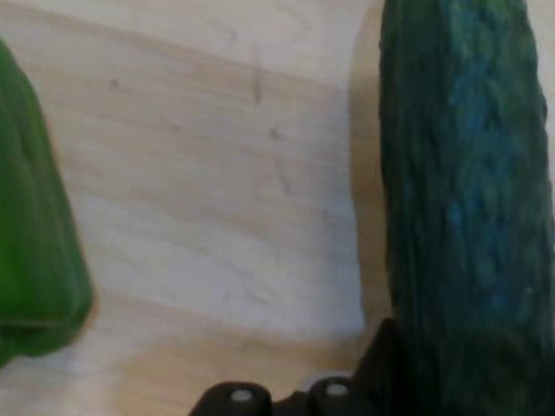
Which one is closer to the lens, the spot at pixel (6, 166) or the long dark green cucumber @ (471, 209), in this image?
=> The long dark green cucumber @ (471, 209), it seems.
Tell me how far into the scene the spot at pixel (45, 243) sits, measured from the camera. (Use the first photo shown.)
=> About 186 mm.
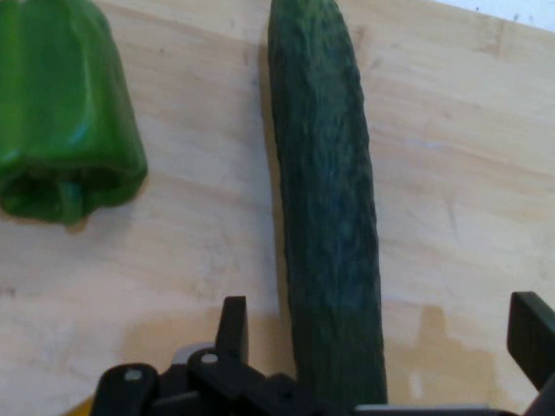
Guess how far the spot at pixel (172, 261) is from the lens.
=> About 269 mm from the camera.
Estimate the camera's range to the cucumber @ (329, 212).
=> 228 mm, roughly.
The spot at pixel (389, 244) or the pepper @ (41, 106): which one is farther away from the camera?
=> The spot at pixel (389, 244).
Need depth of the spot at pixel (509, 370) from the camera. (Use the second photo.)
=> About 259 mm.
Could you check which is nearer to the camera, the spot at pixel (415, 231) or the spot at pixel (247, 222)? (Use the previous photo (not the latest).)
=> Closer: the spot at pixel (415, 231)
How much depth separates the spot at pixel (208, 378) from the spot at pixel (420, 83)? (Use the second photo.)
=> 165 mm, approximately.
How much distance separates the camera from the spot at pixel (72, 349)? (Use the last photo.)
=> Estimated at 260 mm.
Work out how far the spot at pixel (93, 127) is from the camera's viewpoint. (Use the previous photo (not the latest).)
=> The camera is 237 mm from the spot at pixel (93, 127).
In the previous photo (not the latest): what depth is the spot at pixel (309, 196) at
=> Roughly 229 mm.
